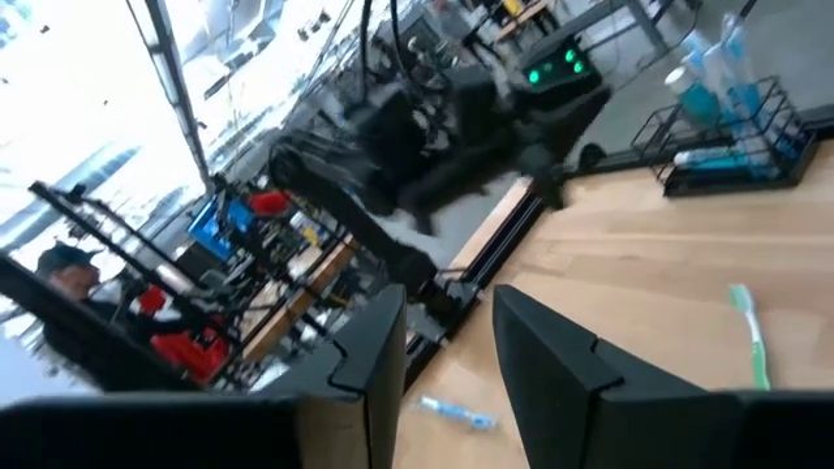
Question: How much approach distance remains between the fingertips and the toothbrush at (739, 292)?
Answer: 277 mm or so.

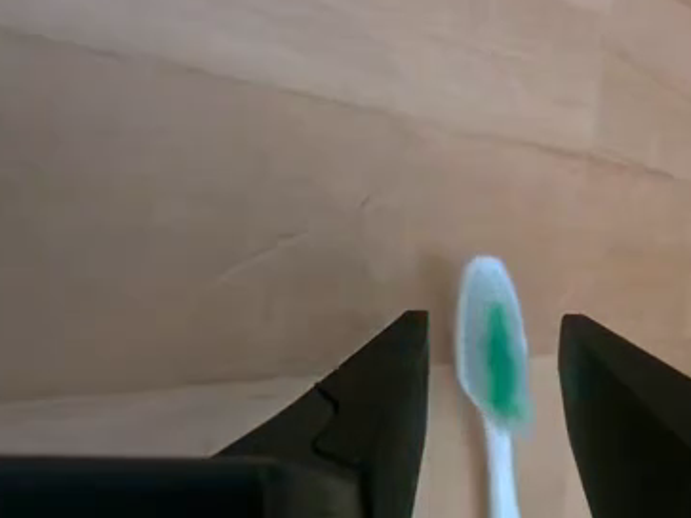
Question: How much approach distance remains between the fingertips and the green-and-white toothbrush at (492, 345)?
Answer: 15 mm or so.

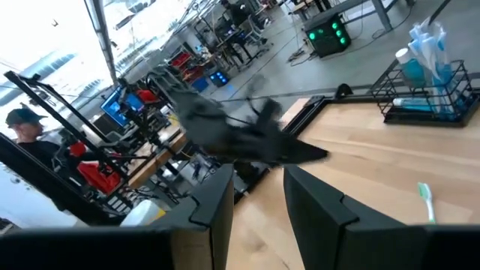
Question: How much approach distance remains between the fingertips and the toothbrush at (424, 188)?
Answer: 255 mm or so.

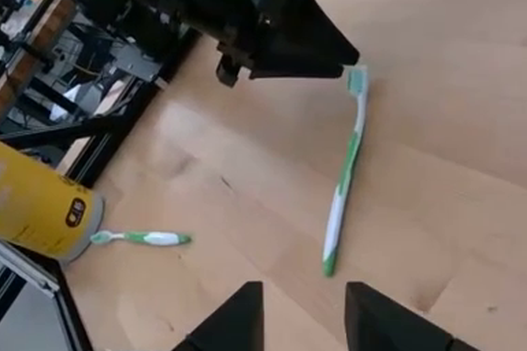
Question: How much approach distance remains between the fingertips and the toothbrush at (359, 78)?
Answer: 309 mm or so.

